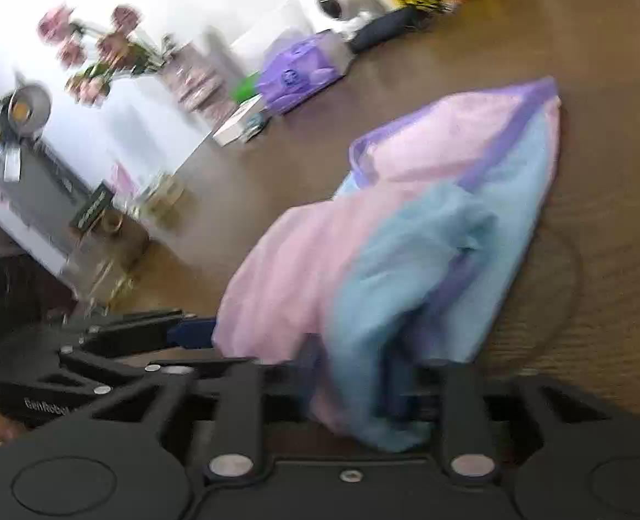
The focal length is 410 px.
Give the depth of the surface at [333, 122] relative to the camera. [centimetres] 46.7 centimetres from the camera.
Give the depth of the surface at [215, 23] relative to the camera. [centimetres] 85.1 centimetres from the camera.
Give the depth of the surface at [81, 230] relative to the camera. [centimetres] 59.4 centimetres from the camera.
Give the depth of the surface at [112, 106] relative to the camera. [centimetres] 145.9 centimetres from the camera.
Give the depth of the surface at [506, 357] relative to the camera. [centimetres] 14.5 centimetres from the camera.
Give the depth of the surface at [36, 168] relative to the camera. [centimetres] 242.0 centimetres from the camera.
